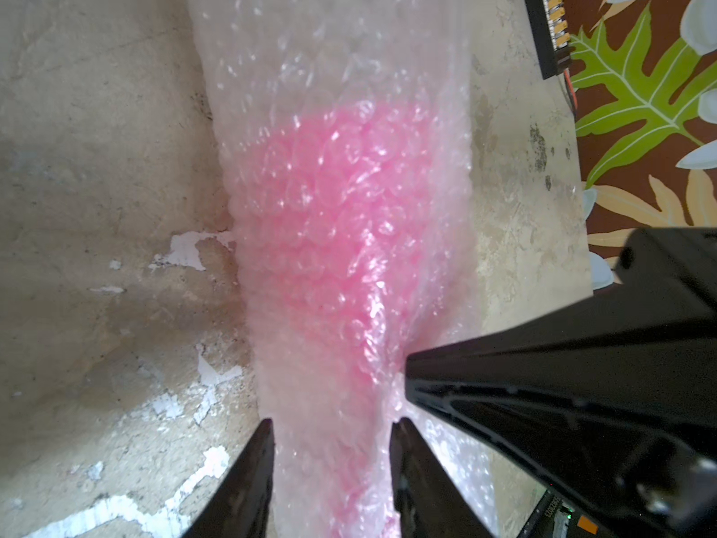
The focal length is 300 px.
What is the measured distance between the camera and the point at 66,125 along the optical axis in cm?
10.5

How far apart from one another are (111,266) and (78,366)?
3.7 centimetres

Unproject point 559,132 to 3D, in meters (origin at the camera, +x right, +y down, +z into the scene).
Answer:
(0.285, -0.182, 0.450)

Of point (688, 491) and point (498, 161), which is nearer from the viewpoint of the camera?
point (688, 491)

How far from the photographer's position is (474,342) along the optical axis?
0.327 feet

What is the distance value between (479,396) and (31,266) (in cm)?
15.6

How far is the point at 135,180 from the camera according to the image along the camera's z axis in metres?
0.12

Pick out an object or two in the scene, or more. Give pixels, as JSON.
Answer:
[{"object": "bubble wrap", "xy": [326, 56]}]

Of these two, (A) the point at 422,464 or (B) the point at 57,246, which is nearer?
(A) the point at 422,464

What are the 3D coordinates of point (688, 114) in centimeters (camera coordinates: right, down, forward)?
(46.2, -20.4, 45.7)

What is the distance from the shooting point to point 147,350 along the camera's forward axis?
11.9cm

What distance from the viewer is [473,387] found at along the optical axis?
0.315 feet

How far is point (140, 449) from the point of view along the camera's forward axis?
4.60 inches

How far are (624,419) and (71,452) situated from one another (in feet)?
0.57

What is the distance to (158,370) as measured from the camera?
0.399 feet

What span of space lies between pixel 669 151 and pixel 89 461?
70.7cm

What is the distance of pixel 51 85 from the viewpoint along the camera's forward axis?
0.10 m

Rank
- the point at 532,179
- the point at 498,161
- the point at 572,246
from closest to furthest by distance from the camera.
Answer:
the point at 498,161
the point at 532,179
the point at 572,246
